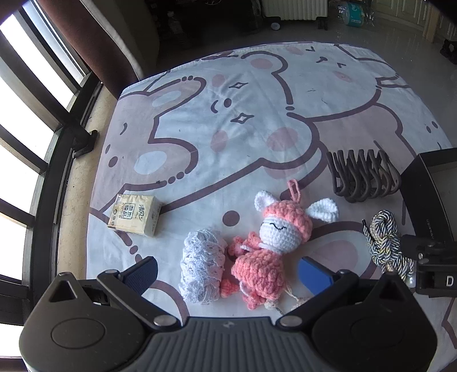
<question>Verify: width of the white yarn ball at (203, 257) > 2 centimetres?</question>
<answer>Yes</answer>
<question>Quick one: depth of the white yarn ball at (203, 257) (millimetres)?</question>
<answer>About 213 millimetres</answer>
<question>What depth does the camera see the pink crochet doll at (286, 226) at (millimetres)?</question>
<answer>About 199 millimetres</answer>
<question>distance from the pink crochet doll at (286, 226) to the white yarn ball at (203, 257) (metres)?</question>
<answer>About 0.088 metres</answer>
